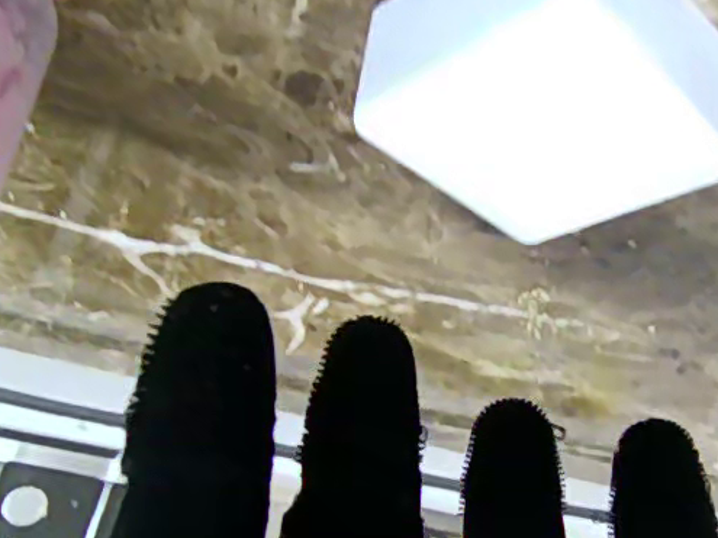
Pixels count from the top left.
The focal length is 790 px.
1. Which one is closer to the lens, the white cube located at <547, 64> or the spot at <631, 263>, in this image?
the white cube located at <547, 64>
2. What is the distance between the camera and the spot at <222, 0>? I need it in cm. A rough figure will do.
18cm
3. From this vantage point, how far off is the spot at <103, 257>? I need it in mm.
321mm
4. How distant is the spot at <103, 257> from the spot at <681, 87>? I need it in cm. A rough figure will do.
24cm
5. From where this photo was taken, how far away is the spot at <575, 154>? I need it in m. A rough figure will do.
0.16m
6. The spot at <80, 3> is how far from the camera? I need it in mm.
197mm
